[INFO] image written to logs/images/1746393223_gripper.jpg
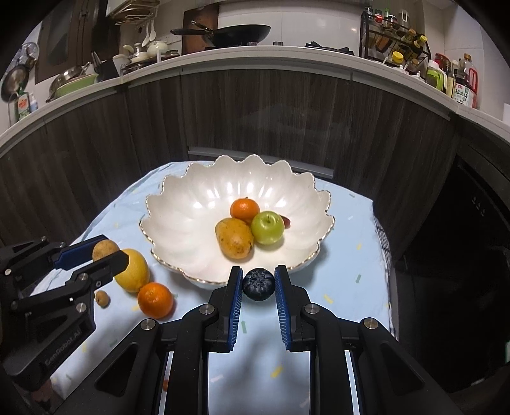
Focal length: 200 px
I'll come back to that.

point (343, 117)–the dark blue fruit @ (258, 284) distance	57.4 centimeters
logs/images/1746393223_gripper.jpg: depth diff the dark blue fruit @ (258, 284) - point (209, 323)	3.8 centimeters
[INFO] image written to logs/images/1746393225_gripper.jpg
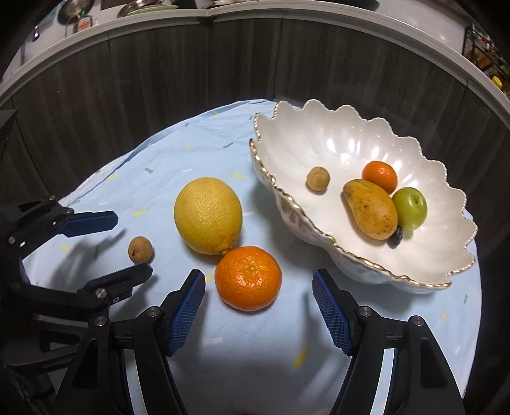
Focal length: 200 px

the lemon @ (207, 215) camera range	12.9 centimeters
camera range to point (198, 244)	13.3 centimeters
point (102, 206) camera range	17.5 centimeters
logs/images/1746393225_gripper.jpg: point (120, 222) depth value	16.6 centimeters
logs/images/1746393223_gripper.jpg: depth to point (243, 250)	25.3 centimeters
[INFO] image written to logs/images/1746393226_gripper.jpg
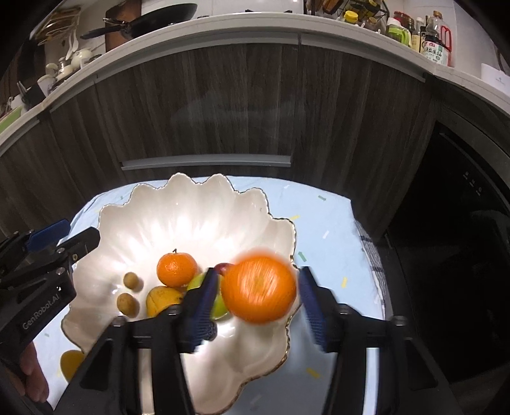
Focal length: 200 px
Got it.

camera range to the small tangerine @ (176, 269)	18.7 centimeters
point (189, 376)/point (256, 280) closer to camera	Point (256, 280)
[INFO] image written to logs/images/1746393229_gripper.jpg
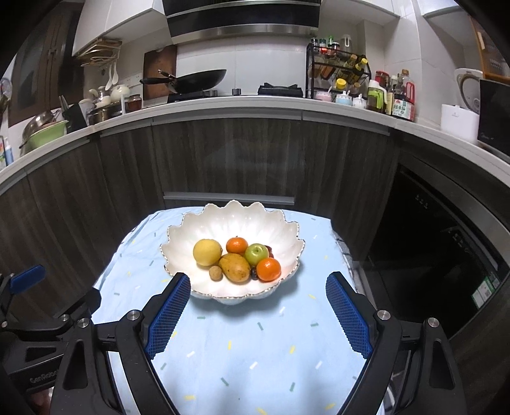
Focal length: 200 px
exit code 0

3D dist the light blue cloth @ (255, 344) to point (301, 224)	34.3 centimeters
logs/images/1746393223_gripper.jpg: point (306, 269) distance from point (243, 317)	11.2 centimeters
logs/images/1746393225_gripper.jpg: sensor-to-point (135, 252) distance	13.4 centimeters
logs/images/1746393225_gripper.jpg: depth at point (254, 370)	10.5 centimeters
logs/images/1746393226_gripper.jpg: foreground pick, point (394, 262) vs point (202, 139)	Point (202, 139)
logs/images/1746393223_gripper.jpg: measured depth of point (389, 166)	52.3 centimeters
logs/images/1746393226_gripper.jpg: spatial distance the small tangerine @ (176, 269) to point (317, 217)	20.7 centimeters
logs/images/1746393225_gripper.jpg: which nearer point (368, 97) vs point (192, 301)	Point (192, 301)
